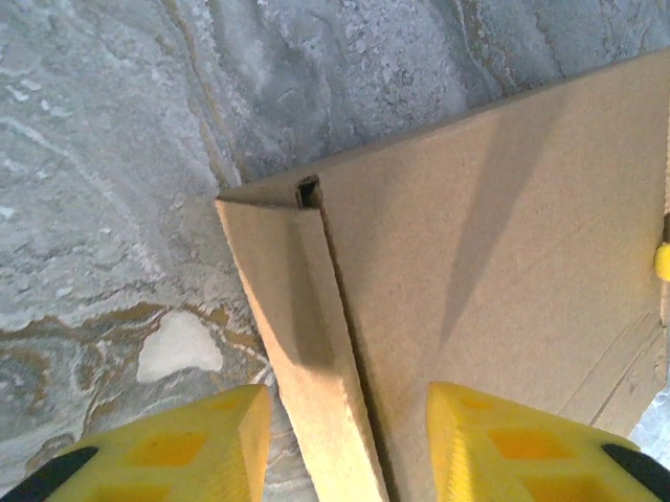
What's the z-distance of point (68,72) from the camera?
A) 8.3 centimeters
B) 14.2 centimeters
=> A
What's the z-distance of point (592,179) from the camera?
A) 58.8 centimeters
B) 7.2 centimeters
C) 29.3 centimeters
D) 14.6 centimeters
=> D
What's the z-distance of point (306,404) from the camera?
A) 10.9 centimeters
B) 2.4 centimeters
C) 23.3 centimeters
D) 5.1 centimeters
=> A
